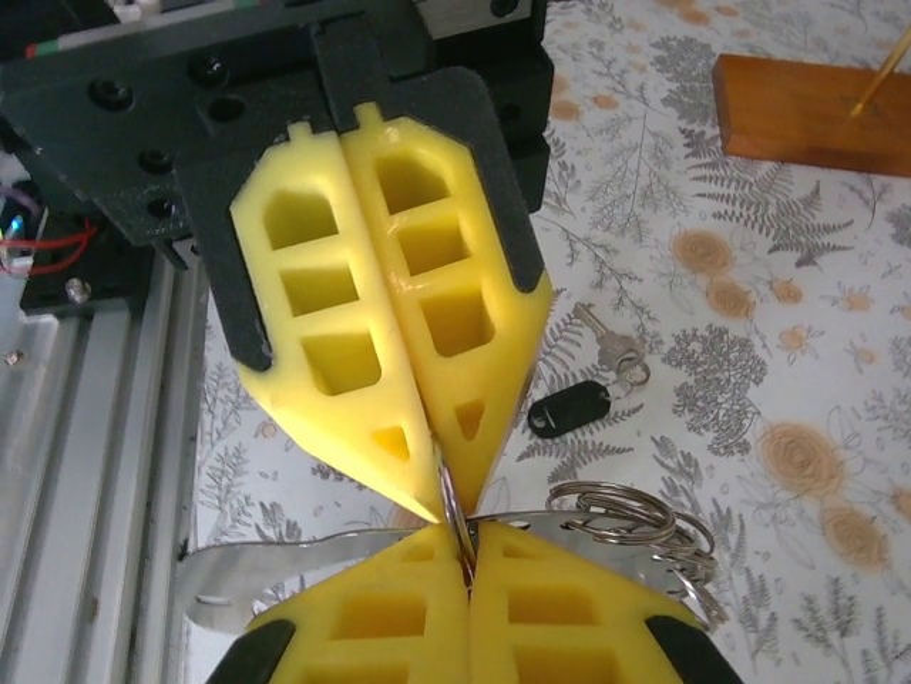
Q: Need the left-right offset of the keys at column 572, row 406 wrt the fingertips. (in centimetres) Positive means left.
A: -6.1
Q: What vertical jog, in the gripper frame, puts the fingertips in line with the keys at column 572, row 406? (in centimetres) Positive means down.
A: 8.7
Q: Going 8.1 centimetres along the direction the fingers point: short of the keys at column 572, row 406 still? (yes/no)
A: Yes
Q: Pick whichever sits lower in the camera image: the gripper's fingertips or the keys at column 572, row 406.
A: The gripper's fingertips
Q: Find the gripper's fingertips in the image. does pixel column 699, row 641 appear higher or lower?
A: Lower
